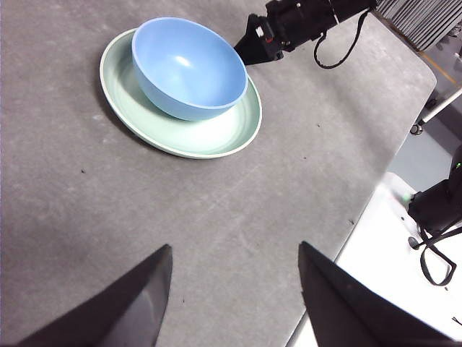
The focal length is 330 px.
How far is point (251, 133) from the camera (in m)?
0.420
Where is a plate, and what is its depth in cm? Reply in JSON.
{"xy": [219, 136], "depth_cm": 41.4}
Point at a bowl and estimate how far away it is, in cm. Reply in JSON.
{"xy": [190, 71], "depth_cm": 44.0}
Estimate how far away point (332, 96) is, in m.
0.579
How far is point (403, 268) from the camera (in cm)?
43.6
